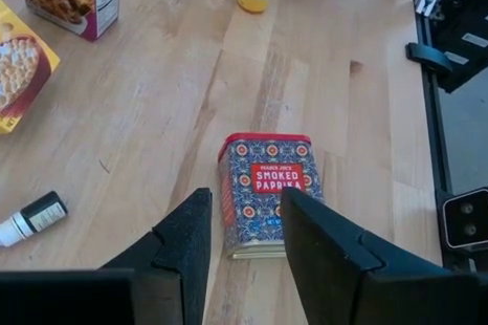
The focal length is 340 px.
Give the depth of the red smoked paprika tin located at (270,188) relative to the camera. Measure in millimeters. No need to be exact.
Answer:
230 millimeters
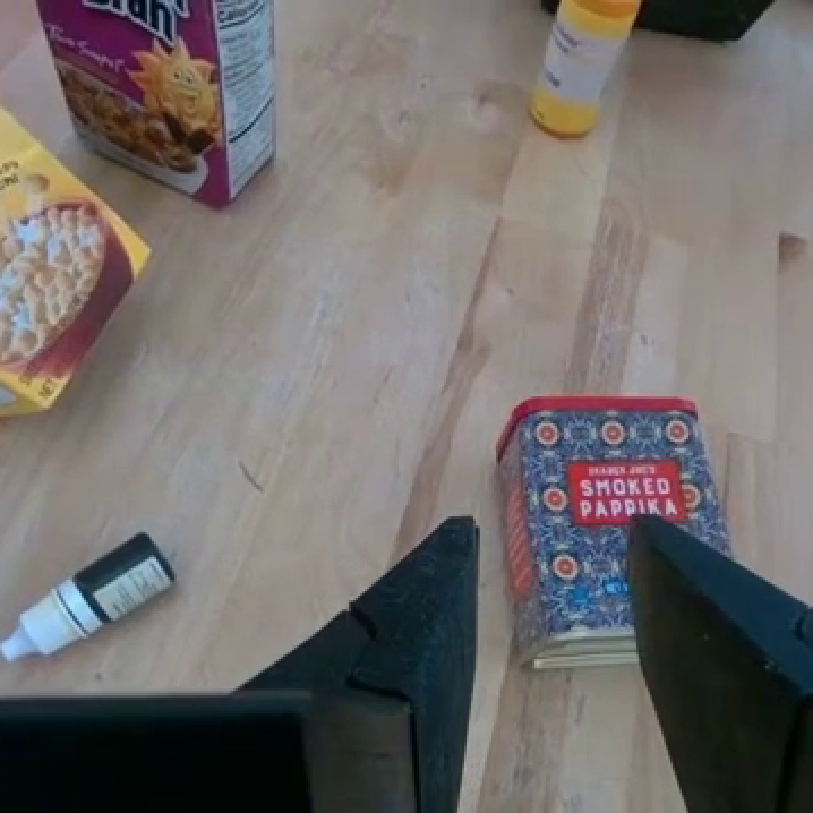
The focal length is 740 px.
Give the depth of the red paprika tin located at (610,524) relative to the camera. Measure in millimeters. No need to be exact.
Answer:
228 millimeters
